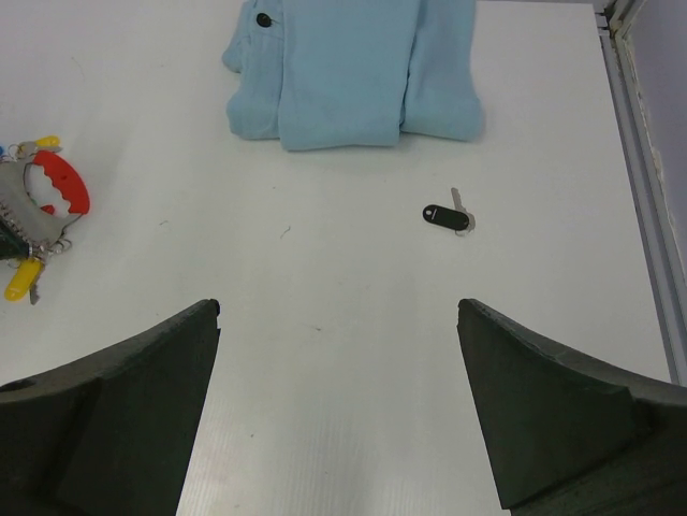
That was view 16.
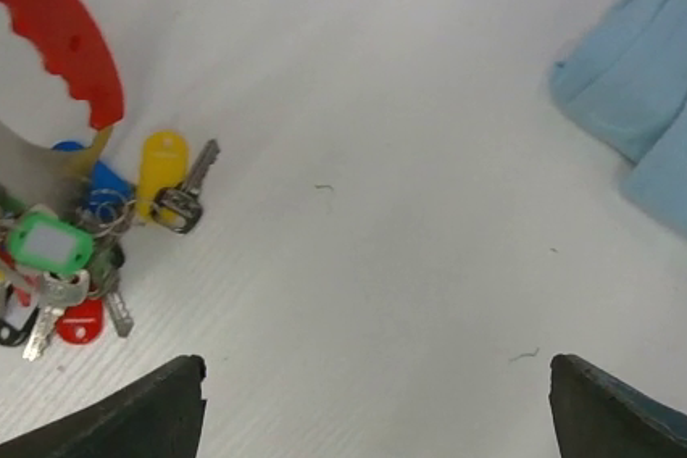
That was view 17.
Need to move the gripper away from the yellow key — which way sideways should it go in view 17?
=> Right.
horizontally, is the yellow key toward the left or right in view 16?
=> Left.
